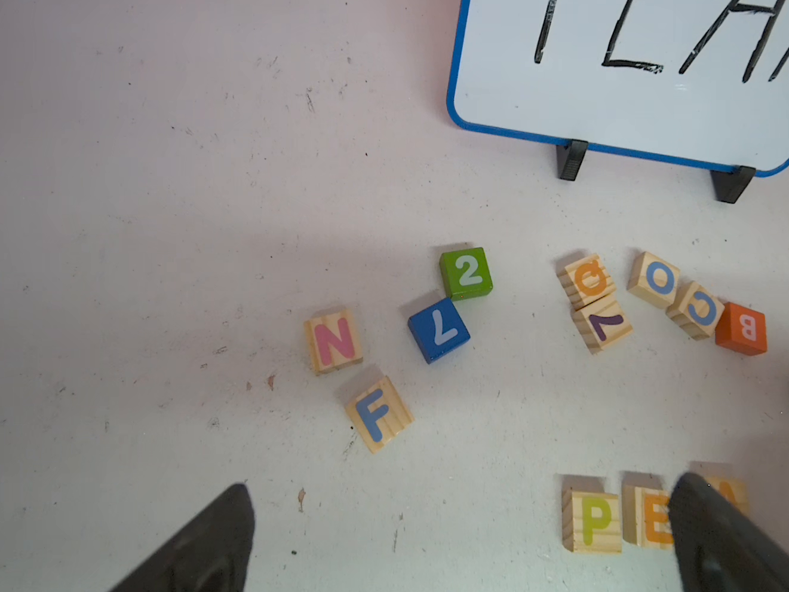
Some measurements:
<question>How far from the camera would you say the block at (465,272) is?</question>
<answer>It's roughly 268 mm from the lens.</answer>
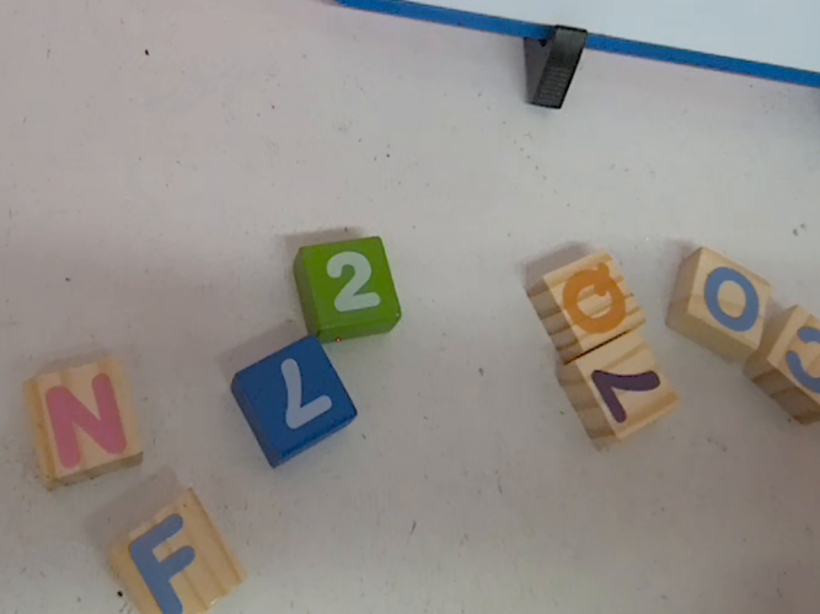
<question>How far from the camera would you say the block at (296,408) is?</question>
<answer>It's roughly 257 mm from the lens.</answer>
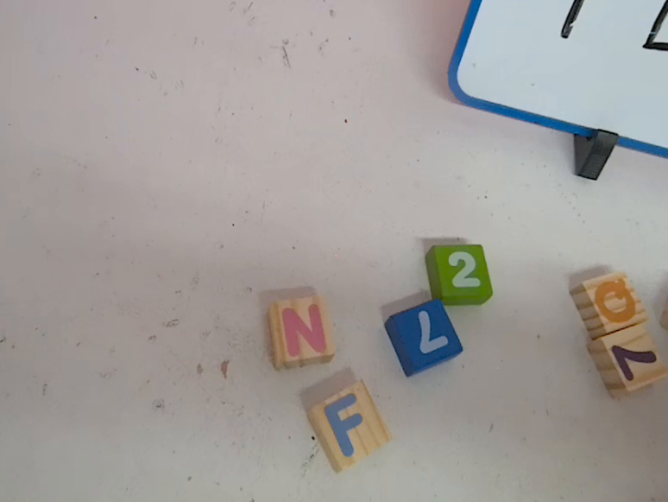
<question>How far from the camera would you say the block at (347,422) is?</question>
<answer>It's roughly 273 mm from the lens.</answer>
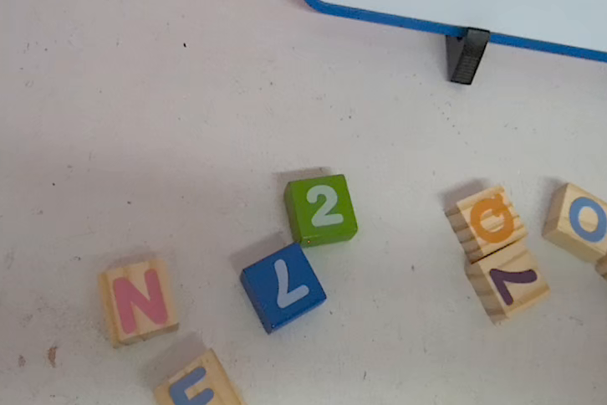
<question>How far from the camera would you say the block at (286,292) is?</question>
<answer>It's roughly 255 mm from the lens.</answer>
